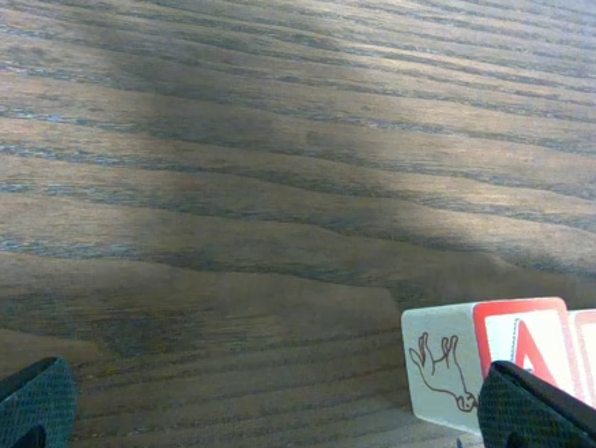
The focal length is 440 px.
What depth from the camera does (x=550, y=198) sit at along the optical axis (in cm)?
16.5

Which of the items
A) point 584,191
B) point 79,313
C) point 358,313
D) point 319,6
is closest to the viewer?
point 79,313

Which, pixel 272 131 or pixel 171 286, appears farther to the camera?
pixel 272 131

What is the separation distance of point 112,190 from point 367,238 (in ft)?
0.240

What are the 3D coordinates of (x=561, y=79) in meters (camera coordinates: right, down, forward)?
(0.106, -0.058, 0.183)

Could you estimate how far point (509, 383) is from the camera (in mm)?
87

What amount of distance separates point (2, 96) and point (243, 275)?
76 mm

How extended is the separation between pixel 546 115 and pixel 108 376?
0.176 m

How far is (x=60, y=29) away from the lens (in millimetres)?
116

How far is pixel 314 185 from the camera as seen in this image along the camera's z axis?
13.2 centimetres

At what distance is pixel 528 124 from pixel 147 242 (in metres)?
0.144

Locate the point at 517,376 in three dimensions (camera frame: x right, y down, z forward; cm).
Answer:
(4.2, 2.9, 8.6)

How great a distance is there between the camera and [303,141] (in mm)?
134

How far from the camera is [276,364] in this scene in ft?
0.378

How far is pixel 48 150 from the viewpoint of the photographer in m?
0.107

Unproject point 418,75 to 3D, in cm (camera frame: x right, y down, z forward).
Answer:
(4.2, -5.2, 15.7)

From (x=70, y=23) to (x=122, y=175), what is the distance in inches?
1.79

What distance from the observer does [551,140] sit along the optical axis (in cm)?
17.3

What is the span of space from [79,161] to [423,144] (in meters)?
0.106

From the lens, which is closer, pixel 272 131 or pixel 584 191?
pixel 272 131

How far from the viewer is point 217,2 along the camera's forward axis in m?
0.135

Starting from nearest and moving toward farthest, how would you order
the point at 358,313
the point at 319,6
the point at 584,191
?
the point at 358,313 < the point at 319,6 < the point at 584,191
